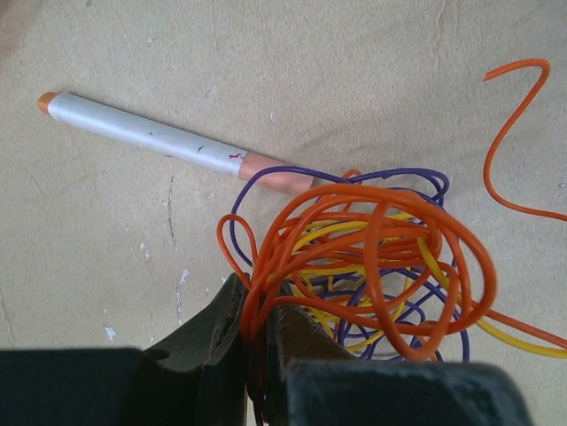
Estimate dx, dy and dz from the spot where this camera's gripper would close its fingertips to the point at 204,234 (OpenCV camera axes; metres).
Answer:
(-0.029, -0.016, 0.032)

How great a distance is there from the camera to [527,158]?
0.157 m

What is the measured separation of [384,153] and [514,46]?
6.3 centimetres

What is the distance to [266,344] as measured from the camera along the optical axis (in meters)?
0.080

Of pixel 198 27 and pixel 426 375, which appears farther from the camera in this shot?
pixel 198 27

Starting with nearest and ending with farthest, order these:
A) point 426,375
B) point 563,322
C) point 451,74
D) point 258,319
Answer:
point 426,375, point 258,319, point 451,74, point 563,322

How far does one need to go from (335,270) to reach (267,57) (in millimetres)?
91

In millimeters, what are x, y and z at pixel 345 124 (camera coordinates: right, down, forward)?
(26, -37, 162)

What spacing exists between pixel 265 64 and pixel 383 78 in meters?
0.049

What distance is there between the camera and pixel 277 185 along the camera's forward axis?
0.544ft

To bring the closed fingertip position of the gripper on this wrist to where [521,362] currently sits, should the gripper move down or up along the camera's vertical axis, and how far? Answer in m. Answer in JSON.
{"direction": "down", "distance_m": 0.045}

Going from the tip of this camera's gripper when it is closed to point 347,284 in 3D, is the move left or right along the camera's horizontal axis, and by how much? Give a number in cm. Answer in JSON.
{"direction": "right", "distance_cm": 3.7}

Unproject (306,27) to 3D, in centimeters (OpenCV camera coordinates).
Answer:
(0.9, -7.5, 15.4)

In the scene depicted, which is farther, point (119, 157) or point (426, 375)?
point (119, 157)

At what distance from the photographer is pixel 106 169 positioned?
0.177 m

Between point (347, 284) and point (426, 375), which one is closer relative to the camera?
point (426, 375)

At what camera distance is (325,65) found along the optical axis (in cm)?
15.7

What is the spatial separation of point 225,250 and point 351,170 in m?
0.068

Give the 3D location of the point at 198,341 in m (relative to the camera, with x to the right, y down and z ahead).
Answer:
(-0.018, 0.027, 0.079)

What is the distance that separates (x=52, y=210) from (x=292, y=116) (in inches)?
4.94

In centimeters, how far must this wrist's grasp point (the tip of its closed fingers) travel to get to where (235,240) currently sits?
3.7

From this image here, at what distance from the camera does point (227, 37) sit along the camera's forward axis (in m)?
0.158

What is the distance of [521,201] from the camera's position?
16.2 cm

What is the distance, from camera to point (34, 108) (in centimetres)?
17.3

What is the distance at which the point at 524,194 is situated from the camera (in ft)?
0.528

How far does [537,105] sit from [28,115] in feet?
0.724

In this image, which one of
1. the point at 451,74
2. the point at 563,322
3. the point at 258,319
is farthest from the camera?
the point at 563,322
